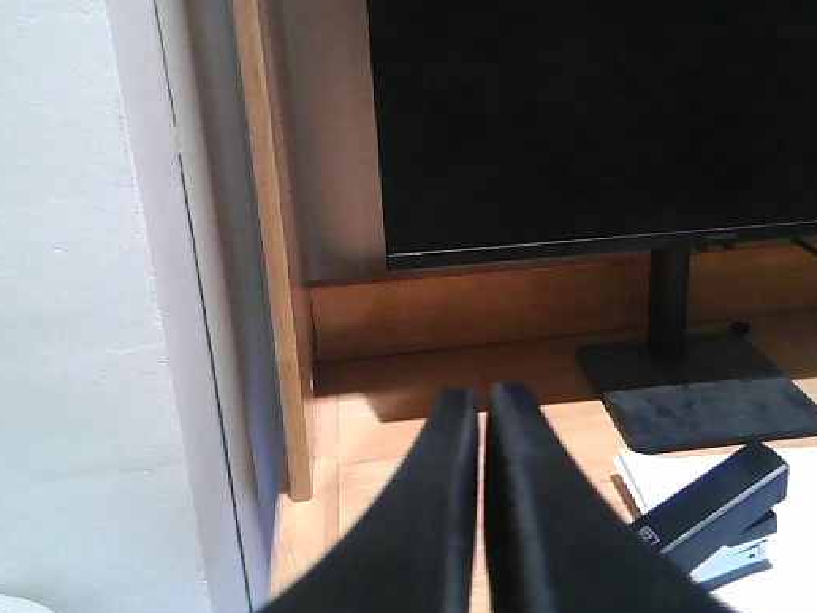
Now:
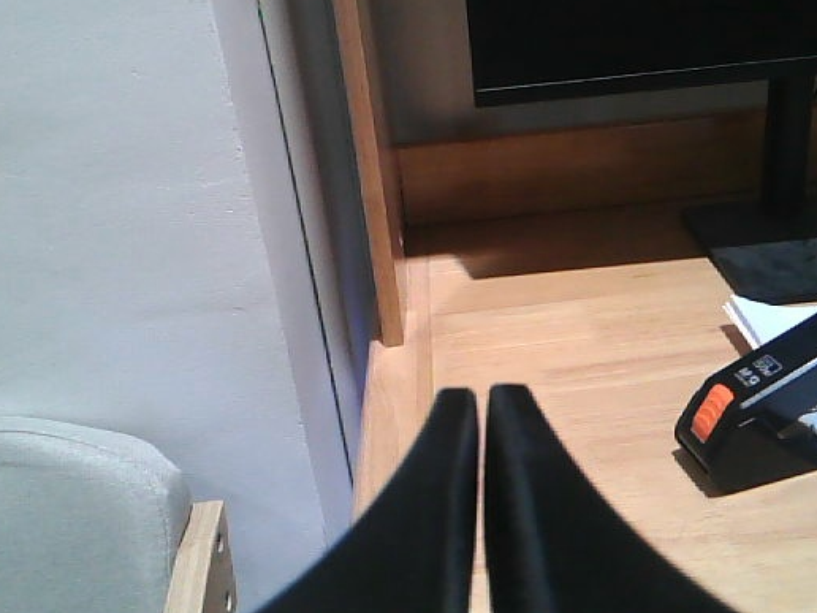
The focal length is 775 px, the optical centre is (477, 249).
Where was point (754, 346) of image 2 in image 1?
[639, 501]
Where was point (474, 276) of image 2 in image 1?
[382, 419]
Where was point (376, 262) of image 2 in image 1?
[287, 422]
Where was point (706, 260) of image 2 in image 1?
[599, 403]
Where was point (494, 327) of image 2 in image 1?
hidden
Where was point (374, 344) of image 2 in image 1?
[282, 498]
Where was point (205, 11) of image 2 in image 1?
[131, 196]
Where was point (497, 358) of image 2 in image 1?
hidden
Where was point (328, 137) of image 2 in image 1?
[242, 282]
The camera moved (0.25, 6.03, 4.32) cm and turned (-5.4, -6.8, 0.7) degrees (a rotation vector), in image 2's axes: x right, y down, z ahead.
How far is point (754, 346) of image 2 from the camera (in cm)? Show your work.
Match in image 1: (639, 501)
Lens distortion: small
Corrected for the turn = (639, 501) rotated by (5.4, 6.8, -0.7) degrees = (735, 427)
Parallax in y = 427 - 346 = 81 px
Pixels from centre = 427 - 249 = 178 px
Depth = (focal length * move down - pixels from centre * move ahead) / parallax = (775 * 6.03 - 178 * 4.32) / 81 = (4673.25 - 768.96) / 81 = 3904.29 / 81 = 48.2 cm
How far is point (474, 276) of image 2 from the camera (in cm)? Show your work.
Match in image 1: (382, 419)
Lens distortion: small
Corrected for the turn = (382, 419) rotated by (5.4, 6.8, -0.7) degrees = (477, 343)
Parallax in y = 343 - 276 = 67 px
Pixels from centre = 343 - 249 = 94 px
Depth = (focal length * move down - pixels from centre * move ahead) / parallax = (775 * 6.03 - 94 * 4.32) / 67 = (4673.25 - 406.08) / 67 = 4267.17 / 67 = 63.7 cm
